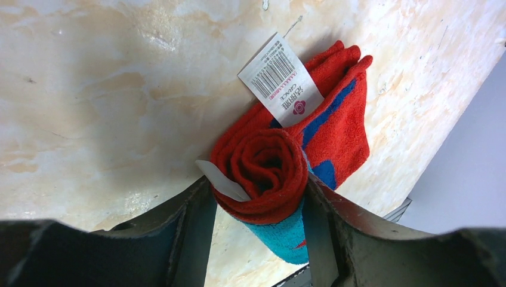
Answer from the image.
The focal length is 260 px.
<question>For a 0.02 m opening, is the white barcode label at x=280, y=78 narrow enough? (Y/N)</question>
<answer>N</answer>
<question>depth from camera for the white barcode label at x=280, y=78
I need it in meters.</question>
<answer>0.142 m</answer>
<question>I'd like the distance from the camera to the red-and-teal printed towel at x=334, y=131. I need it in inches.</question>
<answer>7.1 in</answer>
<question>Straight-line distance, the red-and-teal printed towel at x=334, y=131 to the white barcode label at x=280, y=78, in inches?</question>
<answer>2.5 in</answer>
